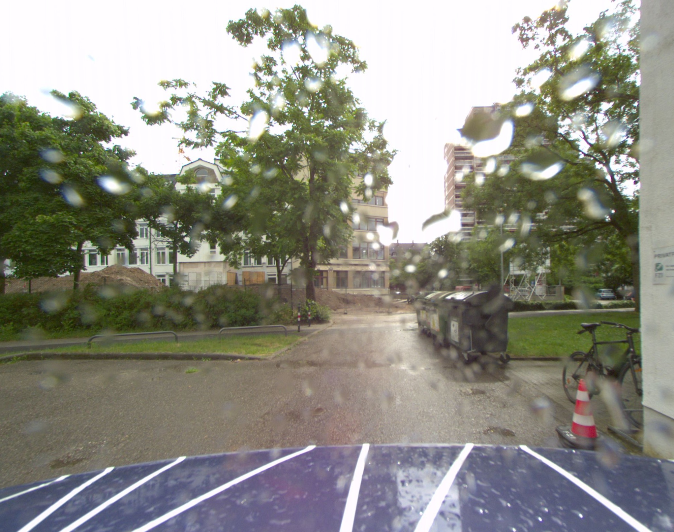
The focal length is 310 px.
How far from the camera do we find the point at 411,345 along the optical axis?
878cm

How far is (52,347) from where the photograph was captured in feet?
33.9

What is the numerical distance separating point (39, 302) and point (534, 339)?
59.3ft

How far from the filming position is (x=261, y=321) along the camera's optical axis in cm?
1358

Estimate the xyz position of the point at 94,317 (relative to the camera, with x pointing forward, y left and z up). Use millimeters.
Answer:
(12178, 8840, -1947)

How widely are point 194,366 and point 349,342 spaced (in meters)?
4.62

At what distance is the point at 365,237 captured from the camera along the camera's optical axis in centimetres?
4466

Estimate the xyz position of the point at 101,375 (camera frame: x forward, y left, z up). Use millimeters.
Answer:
(6534, 4690, -2231)

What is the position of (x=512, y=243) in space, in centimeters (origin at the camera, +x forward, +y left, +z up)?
(1704, -1023, 128)

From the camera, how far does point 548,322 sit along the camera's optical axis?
1211 cm

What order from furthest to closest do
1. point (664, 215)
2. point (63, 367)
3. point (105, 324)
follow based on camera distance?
point (105, 324), point (63, 367), point (664, 215)

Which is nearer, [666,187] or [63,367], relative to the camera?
[666,187]

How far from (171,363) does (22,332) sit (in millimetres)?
9679

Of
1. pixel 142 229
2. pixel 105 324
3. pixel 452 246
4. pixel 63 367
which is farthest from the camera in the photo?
pixel 452 246

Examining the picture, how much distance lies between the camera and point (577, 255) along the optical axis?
57.1ft

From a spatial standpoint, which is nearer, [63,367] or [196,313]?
[63,367]

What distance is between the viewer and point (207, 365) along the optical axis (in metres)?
6.77

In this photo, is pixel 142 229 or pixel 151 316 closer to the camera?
pixel 151 316

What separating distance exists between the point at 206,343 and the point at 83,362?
9.09 ft

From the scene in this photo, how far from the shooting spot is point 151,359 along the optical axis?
7288mm

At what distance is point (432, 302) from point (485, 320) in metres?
2.62

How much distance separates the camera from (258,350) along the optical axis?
826cm

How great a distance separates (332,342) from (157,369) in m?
4.71
